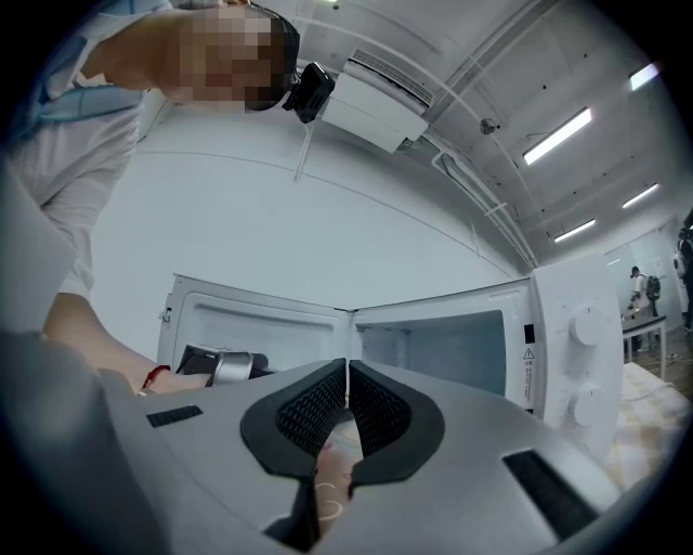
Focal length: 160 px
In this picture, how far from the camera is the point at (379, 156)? 1.75 m
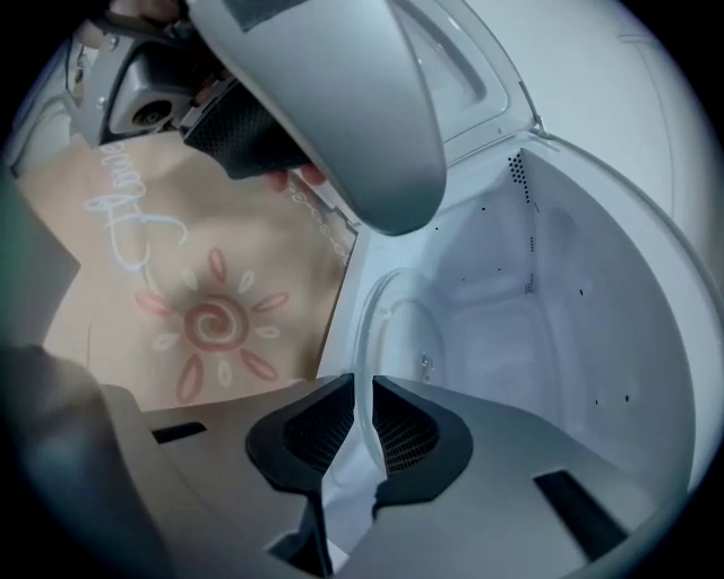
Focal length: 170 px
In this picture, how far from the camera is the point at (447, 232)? 0.21 m
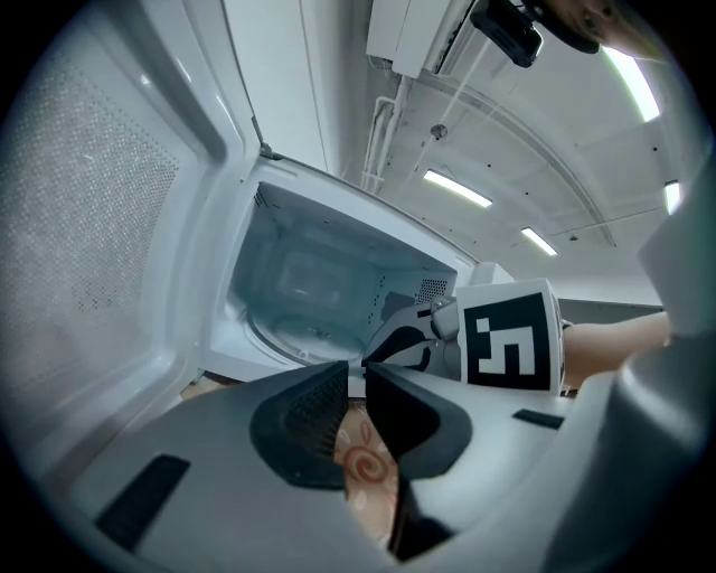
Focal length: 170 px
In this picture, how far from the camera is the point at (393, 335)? 0.17 m
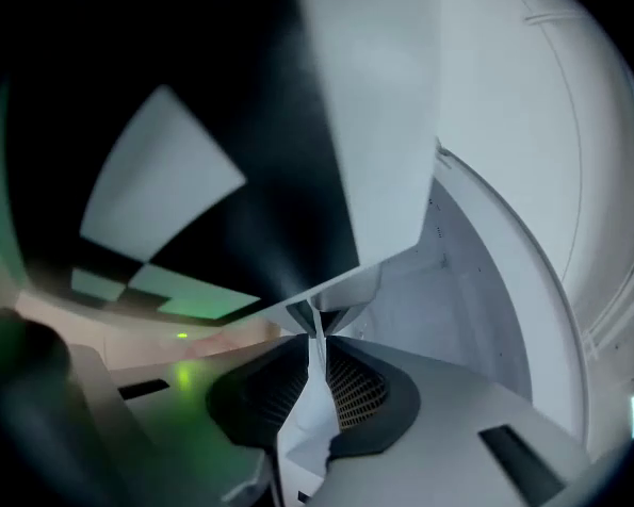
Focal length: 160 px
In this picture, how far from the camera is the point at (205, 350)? 0.12 m
